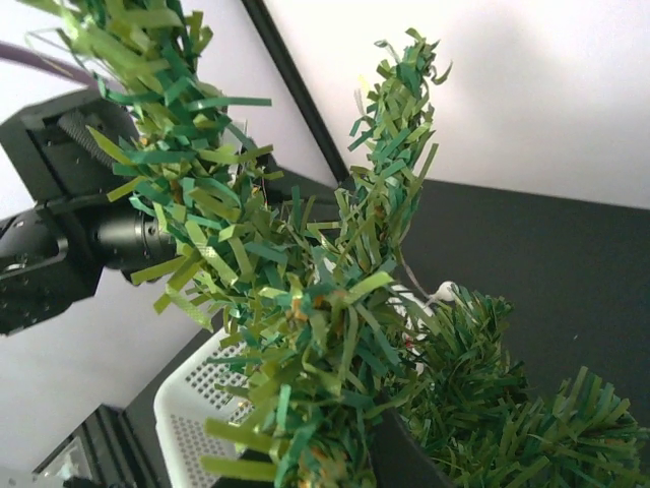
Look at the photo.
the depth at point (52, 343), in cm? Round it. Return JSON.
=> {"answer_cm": 69}
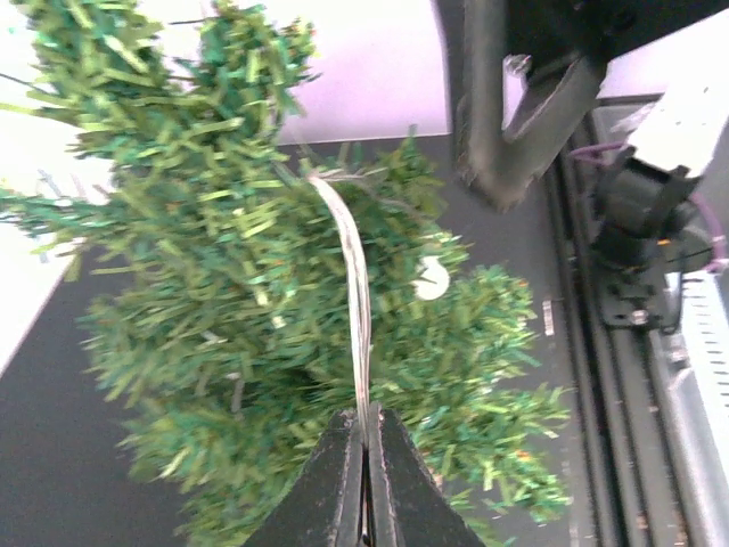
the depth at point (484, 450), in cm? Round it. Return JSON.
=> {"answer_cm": 20}
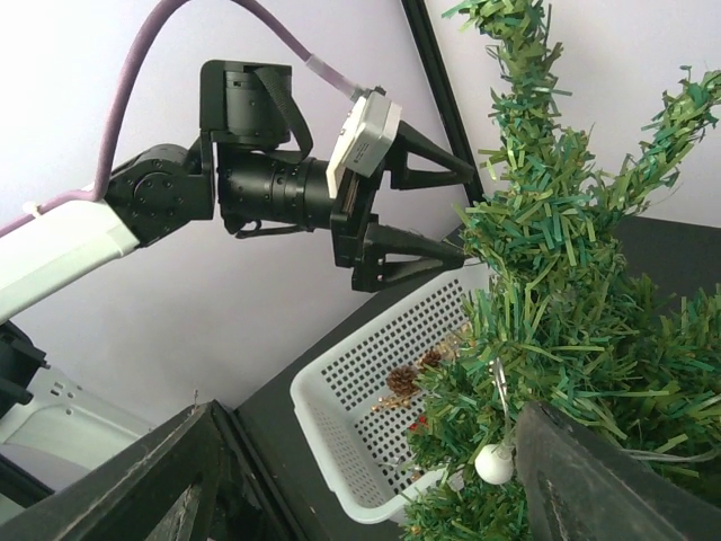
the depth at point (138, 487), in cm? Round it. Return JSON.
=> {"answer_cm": 6}
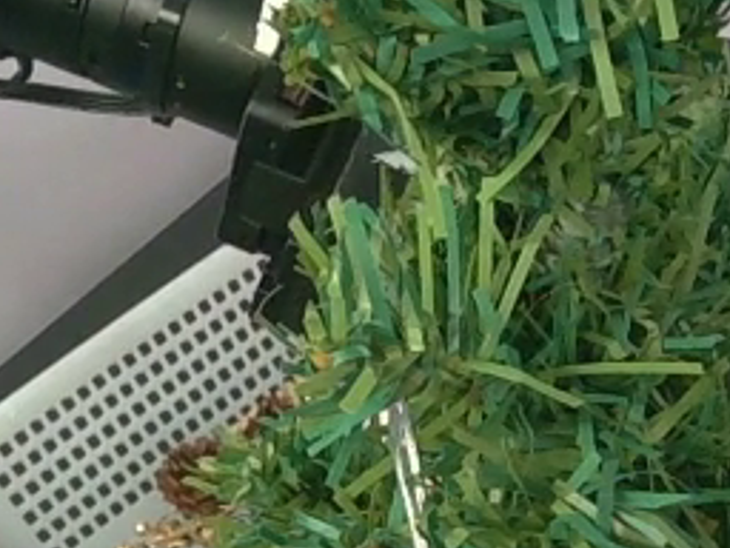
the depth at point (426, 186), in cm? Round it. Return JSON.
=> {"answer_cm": 14}
